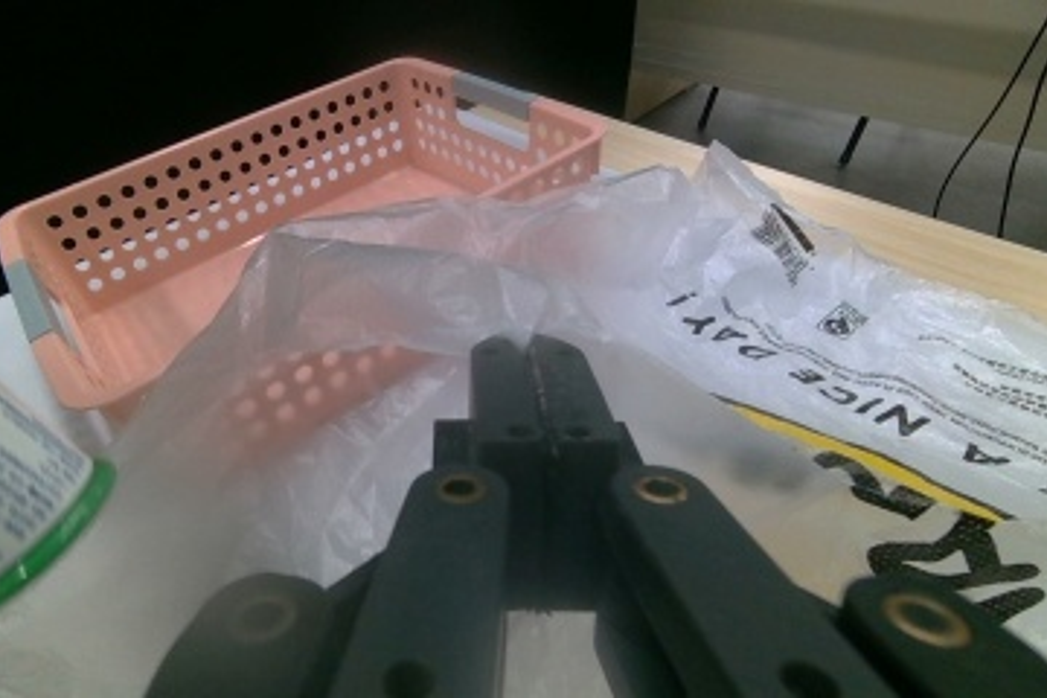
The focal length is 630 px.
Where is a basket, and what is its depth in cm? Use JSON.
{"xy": [123, 251], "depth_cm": 40.4}
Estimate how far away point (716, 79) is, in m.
1.506
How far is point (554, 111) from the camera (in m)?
0.370
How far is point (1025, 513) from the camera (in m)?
0.234
